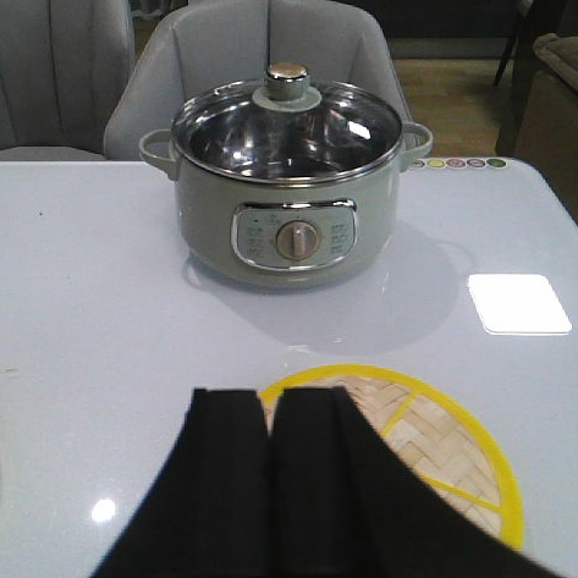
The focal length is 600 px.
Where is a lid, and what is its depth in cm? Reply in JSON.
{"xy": [285, 128], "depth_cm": 59.2}
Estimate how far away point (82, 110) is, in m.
1.41
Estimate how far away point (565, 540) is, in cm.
42.8
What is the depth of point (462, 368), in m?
0.55
